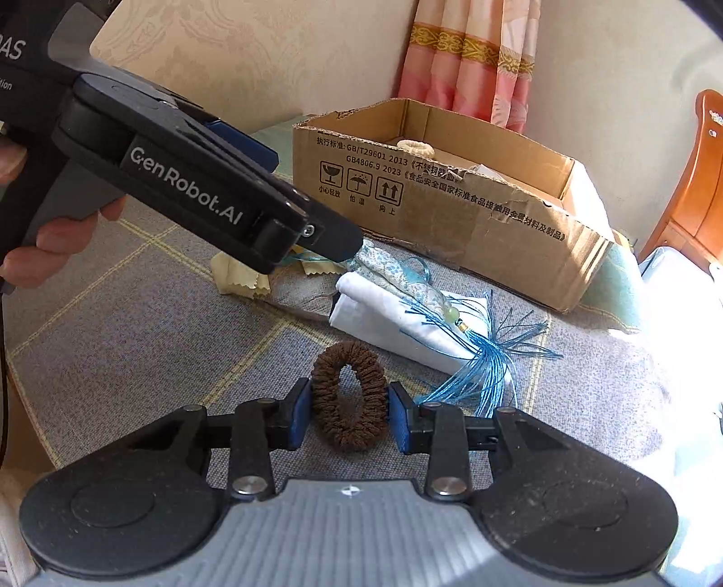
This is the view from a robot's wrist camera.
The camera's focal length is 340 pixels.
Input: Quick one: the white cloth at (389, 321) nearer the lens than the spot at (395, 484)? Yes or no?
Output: no
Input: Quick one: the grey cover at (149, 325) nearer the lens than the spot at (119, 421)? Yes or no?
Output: no
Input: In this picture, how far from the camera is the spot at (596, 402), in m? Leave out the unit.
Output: 0.174
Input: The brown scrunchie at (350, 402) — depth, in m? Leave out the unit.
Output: 0.165
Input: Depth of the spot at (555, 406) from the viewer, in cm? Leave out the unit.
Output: 17.4
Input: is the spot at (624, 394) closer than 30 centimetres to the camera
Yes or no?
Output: yes
